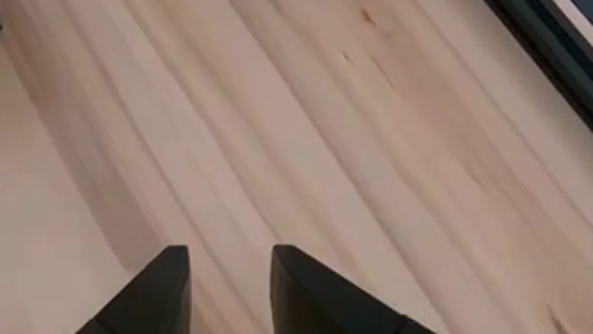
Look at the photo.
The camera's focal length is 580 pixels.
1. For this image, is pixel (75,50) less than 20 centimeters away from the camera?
no
